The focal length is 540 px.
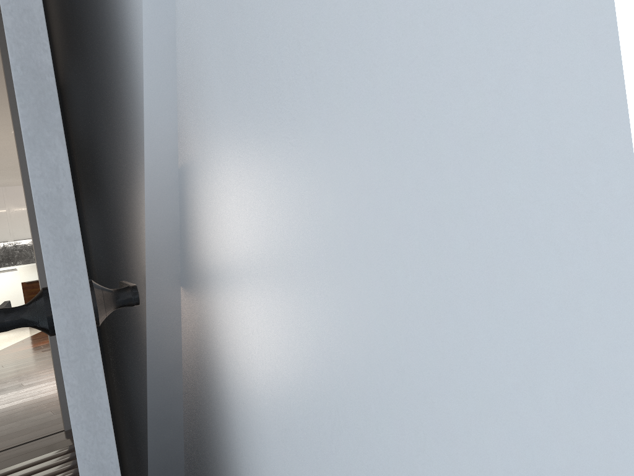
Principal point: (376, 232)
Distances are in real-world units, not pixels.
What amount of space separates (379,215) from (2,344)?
8638 millimetres

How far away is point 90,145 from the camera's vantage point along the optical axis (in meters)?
1.10

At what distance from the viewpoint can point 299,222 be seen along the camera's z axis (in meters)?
0.42

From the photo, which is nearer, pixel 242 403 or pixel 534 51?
pixel 534 51

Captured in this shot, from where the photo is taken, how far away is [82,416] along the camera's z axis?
1.99ft

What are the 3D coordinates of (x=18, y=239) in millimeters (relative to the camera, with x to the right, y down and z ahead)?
(-6775, 132, 10289)

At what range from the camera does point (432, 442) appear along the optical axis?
303 millimetres

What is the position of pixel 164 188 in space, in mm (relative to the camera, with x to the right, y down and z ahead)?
(-302, -63, 775)

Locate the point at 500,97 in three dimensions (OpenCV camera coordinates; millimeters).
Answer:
(50, -55, 222)

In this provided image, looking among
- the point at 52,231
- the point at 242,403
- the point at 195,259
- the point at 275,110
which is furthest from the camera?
the point at 195,259

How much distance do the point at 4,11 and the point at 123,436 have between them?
3.46 ft

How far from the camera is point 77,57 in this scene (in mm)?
1079

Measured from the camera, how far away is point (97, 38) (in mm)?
885

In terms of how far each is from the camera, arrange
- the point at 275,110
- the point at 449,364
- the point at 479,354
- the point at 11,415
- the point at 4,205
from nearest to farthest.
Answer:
the point at 479,354, the point at 449,364, the point at 275,110, the point at 11,415, the point at 4,205

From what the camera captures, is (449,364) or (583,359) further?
(449,364)

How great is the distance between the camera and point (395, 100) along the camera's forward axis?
29 cm

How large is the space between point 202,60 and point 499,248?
1.54 feet

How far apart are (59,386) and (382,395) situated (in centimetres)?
357

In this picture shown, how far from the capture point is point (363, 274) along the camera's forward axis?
1.13 ft

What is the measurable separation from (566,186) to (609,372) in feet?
0.22

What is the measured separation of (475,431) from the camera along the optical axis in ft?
0.88

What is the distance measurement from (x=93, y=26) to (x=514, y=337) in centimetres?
93

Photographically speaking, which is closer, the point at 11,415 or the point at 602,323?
the point at 602,323
